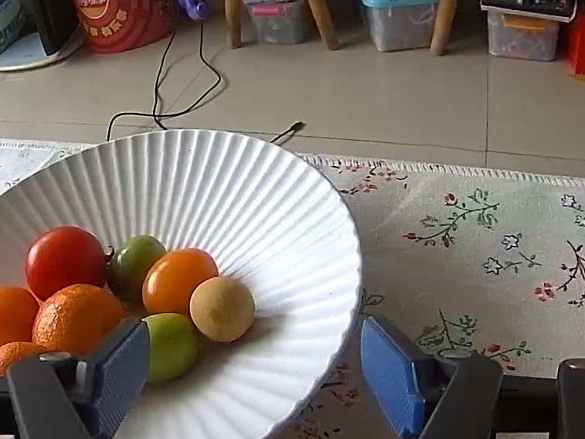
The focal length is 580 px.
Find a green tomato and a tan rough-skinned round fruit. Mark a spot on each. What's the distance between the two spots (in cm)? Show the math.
Green tomato: at (171, 334), depth ≈ 21.3 cm
Tan rough-skinned round fruit: at (222, 306), depth ≈ 21.5 cm
Gap in the image plane ≈ 2.2 cm
Depth gap = 21.5 - 21.3 = 0.2 cm
Straight-line distance = √(gap in the image plane² + depth gap²) = √(2.2² + 0.2²) = 2.2 cm
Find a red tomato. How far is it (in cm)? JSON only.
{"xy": [68, 254], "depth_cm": 24.4}
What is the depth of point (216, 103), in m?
1.06
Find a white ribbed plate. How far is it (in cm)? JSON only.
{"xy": [240, 198], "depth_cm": 27.7}
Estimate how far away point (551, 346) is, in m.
0.21
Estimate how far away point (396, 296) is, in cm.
25.1
